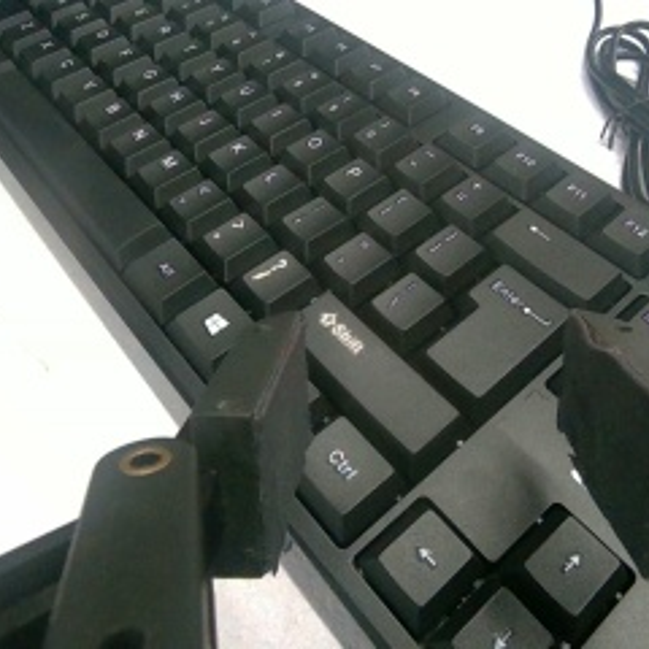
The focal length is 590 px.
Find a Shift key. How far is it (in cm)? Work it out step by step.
Pixel: (377, 390)
Edges: (306, 318), (441, 453)
Apparent size = √((441 - 306)² + (453 - 318)²) = 191 px
Actual size ≈ 4.5 cm
Distance = focal length · actual size / apparent size = 590 · 4.5 / 191 = 13.9 cm
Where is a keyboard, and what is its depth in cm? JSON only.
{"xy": [263, 177], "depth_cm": 17.0}
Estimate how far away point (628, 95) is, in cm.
21.1
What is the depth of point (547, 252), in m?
0.15
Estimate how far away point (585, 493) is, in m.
0.12
